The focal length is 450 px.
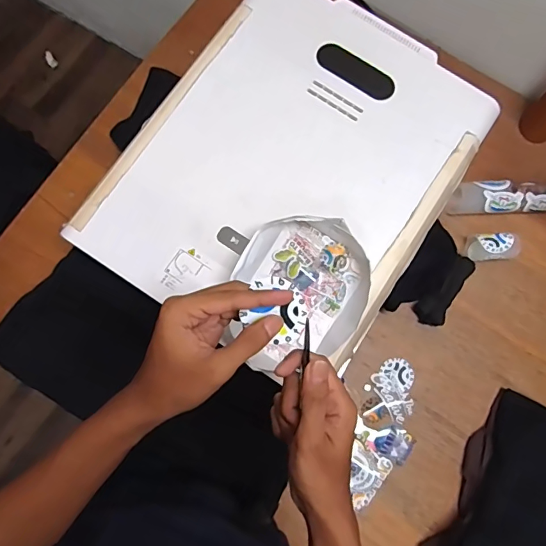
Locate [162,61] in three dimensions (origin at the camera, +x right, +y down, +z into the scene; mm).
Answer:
(-203, -389, 834)

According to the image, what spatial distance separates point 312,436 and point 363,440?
389mm

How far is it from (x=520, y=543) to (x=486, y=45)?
0.918 metres

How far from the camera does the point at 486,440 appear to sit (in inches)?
27.53

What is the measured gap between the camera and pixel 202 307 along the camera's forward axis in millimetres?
352

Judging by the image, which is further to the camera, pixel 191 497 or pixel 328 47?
pixel 328 47

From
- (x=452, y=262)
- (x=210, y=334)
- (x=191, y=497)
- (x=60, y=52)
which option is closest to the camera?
(x=210, y=334)

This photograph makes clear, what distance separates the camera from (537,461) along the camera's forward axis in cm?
70.7

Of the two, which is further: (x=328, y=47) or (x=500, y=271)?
(x=500, y=271)

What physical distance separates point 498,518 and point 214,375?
0.587m

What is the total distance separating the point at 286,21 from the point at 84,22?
57.46 inches

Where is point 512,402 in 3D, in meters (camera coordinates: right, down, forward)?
(0.382, 0.208, 0.711)

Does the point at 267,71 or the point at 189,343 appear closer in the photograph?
the point at 189,343

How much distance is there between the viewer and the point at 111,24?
1754mm

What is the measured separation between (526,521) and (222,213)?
662 millimetres

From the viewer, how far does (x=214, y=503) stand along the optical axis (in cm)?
51.9

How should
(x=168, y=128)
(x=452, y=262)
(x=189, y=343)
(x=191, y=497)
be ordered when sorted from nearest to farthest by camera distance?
1. (x=189, y=343)
2. (x=191, y=497)
3. (x=168, y=128)
4. (x=452, y=262)

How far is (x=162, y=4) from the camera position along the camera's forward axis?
176.8 centimetres

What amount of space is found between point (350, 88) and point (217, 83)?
0.189 meters

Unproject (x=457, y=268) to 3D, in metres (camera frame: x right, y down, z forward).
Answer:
(0.303, -0.007, 0.734)

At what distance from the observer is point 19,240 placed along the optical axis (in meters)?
0.751

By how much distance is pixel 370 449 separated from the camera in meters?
0.702

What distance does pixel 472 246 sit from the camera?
76.8 cm
